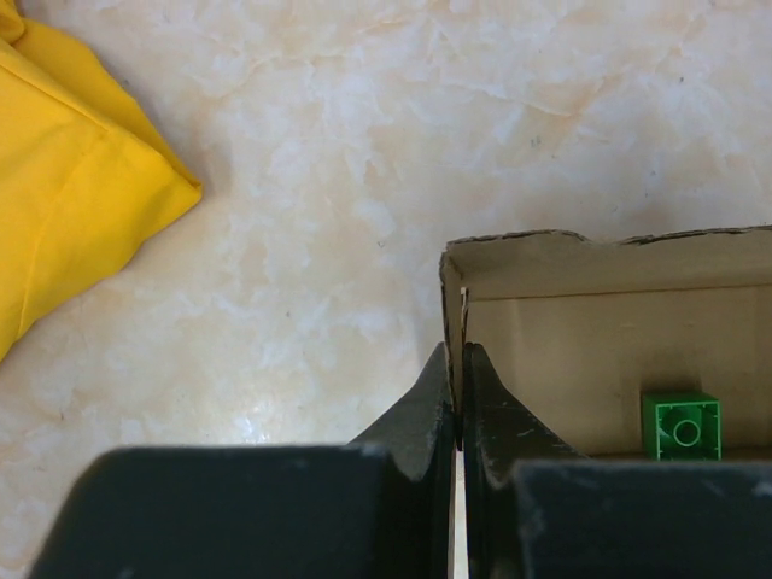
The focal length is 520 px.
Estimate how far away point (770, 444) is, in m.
0.27
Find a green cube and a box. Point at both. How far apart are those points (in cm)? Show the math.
Green cube: pixel (680, 425), depth ≈ 25.5 cm
Box: pixel (727, 310), depth ≈ 26.9 cm
Gap in the image plane ≈ 6.4 cm
Depth gap = 26.9 − 25.5 = 1.4 cm
Straight-line distance = √(gap in the image plane² + depth gap²) = √(6.4² + 1.4²) = 6.6 cm
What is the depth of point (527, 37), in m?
0.29
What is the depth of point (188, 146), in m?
0.29
